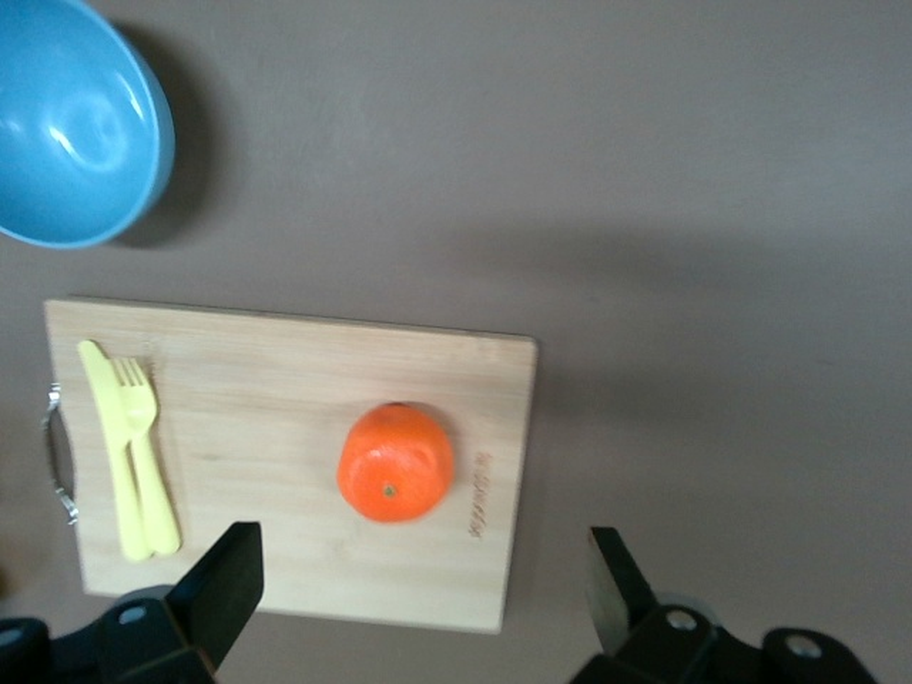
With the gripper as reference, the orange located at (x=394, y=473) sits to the left.
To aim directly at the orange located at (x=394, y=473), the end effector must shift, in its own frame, down.
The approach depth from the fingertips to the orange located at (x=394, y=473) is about 0.168m.
